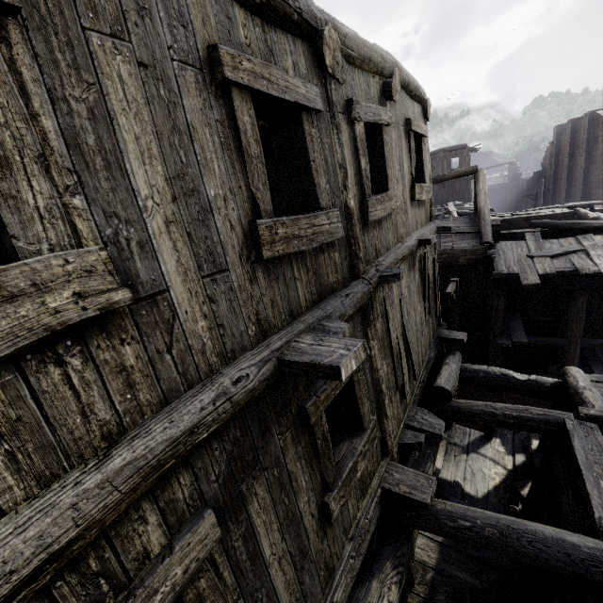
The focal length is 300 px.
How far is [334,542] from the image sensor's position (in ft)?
10.5

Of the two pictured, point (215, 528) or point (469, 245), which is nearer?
point (215, 528)

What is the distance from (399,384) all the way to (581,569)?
2592 mm

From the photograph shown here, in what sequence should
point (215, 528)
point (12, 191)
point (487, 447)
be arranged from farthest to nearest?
point (487, 447) → point (215, 528) → point (12, 191)

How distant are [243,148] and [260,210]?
1.46 ft

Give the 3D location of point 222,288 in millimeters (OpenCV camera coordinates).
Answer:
(-528, -85, 2023)

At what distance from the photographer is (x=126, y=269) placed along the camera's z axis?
1.53m

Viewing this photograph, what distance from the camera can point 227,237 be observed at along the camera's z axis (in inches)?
81.6

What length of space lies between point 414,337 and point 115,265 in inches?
211

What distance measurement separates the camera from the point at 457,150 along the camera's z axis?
1124 inches

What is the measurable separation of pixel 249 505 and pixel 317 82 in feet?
12.7

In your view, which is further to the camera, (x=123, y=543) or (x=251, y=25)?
(x=251, y=25)

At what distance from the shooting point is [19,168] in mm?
1164

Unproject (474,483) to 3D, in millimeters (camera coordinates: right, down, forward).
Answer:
(4117, 4341, 7180)

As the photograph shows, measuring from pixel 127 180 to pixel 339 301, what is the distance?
2163mm

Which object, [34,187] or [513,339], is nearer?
[34,187]

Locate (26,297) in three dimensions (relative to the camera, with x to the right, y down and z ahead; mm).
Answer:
(-1053, -16, 1156)

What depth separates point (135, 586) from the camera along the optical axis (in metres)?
1.49

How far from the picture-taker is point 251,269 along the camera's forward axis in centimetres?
225

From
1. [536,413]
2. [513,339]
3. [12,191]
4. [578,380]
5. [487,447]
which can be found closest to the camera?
[12,191]

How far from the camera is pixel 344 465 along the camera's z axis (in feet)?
11.0

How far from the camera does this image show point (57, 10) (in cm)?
131

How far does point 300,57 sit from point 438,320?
6.98 m
